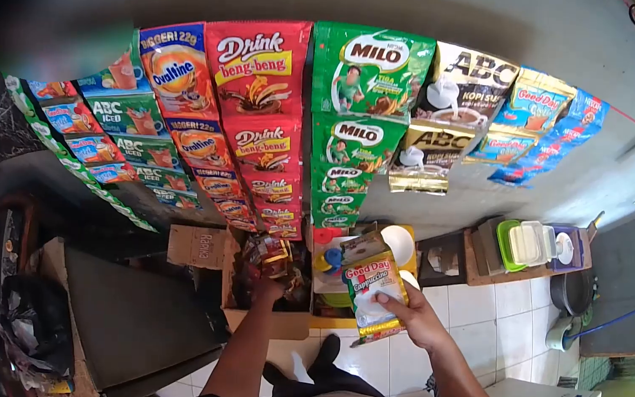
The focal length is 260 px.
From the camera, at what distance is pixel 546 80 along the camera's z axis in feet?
0.515

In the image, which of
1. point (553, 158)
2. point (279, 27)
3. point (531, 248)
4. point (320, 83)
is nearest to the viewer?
point (279, 27)

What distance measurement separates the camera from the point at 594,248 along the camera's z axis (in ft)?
3.806

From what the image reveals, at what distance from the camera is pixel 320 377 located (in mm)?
1034

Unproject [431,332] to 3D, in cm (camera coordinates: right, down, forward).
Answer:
(16.4, 20.0, 31.9)

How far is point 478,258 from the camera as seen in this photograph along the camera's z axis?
40.84 inches

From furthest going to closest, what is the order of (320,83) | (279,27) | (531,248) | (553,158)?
(531,248)
(553,158)
(320,83)
(279,27)

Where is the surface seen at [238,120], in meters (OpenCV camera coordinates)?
(-0.087, -0.084, 0.264)

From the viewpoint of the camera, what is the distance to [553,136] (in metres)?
0.217

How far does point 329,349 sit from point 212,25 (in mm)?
1468

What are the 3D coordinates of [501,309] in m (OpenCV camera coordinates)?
(1.257, 0.775, 1.339)

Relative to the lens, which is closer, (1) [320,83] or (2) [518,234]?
(1) [320,83]

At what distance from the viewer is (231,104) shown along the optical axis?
0.762ft

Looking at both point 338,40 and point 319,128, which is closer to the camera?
point 338,40

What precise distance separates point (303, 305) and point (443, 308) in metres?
1.124

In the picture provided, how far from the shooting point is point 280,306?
70.7 cm

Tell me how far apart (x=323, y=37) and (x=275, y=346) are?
158.5cm

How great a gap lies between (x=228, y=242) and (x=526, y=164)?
0.684m

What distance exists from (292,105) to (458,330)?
1.707 meters

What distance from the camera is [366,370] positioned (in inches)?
50.18

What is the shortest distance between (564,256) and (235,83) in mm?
1739

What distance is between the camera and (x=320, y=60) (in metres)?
0.188

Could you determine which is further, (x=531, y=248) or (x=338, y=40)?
(x=531, y=248)
